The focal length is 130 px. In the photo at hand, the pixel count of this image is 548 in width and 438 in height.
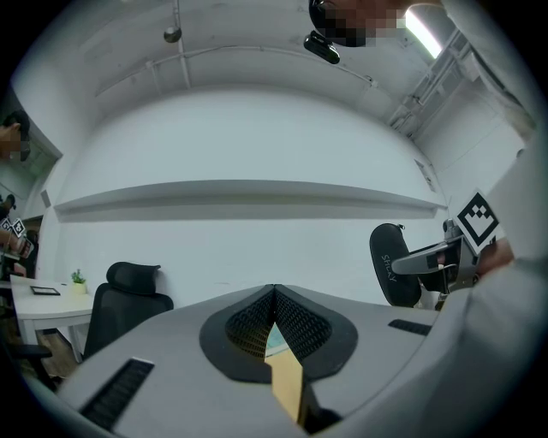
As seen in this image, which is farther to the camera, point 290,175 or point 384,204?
point 384,204

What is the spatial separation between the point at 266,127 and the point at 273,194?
507 millimetres

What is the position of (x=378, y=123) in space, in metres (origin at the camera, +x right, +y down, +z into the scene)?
(1.630, -1.498, 1.397)

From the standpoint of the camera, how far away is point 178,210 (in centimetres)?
68.2

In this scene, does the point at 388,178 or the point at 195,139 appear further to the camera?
the point at 388,178

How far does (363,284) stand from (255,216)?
822mm

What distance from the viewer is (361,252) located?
76.4cm

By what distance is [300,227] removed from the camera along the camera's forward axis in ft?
2.485

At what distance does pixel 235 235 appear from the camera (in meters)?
0.687

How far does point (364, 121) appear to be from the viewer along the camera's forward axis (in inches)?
49.11

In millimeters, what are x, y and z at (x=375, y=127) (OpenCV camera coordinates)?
(1381, -1253, 1267)

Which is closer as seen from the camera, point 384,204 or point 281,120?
point 281,120

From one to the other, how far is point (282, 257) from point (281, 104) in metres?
1.351

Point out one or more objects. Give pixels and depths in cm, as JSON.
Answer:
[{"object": "case", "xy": [386, 265], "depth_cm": 19.0}]

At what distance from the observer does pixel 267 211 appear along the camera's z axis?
0.763 m

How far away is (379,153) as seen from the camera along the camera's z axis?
992mm

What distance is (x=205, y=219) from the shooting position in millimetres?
692

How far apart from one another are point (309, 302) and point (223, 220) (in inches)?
27.72
